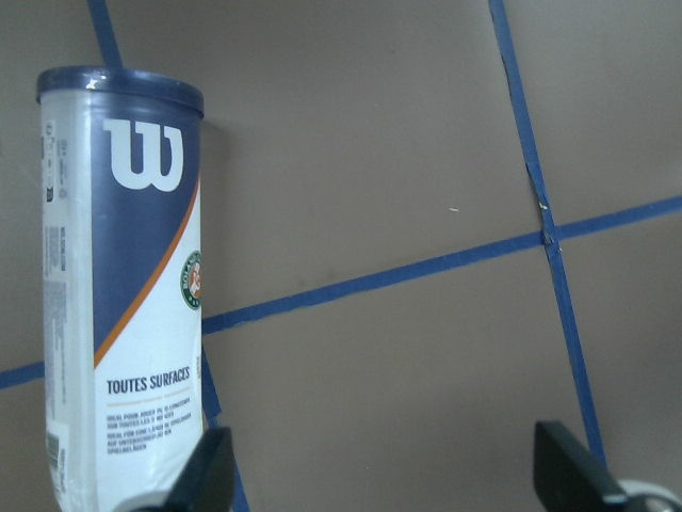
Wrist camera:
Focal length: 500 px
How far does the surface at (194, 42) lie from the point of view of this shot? 29.3 centimetres
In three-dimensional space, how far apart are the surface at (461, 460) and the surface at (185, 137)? 26.1 centimetres
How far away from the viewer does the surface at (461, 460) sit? 32.5 centimetres
